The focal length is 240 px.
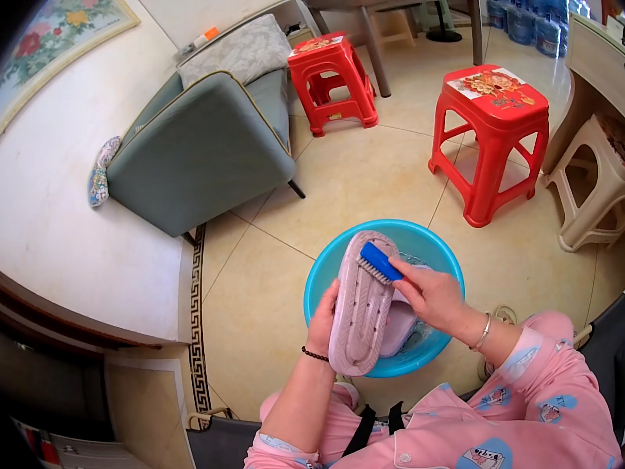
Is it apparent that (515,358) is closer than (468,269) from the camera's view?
Yes

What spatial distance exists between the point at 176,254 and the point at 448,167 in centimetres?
139.0

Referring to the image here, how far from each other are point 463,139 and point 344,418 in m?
1.173

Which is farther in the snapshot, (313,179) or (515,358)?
(313,179)

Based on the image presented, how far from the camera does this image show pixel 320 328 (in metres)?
0.332

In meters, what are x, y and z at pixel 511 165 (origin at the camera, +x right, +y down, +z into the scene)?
(0.842, -0.303, 0.737)

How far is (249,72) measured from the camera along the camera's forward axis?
1.243 m

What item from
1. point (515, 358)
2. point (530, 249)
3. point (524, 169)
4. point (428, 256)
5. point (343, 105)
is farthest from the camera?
point (343, 105)

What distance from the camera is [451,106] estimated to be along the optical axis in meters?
0.566

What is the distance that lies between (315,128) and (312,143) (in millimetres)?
103

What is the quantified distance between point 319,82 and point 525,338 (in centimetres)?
157.8

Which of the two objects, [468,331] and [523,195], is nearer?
[468,331]

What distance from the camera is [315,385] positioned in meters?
0.306

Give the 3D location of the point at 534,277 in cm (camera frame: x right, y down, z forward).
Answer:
(76.6, 15.0, 56.2)

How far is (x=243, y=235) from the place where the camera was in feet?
4.029

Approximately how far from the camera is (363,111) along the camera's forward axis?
1097mm

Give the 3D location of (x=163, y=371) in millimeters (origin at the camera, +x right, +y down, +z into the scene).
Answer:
(-937, 830, 1098)

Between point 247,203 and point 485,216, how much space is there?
1.168m

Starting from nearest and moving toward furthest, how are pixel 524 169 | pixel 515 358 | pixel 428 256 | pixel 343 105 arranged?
pixel 515 358
pixel 428 256
pixel 524 169
pixel 343 105

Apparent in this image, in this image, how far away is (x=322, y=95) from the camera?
1.413m

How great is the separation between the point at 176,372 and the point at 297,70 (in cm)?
172.3

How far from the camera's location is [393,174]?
3.283 ft

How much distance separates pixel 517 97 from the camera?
41.0cm
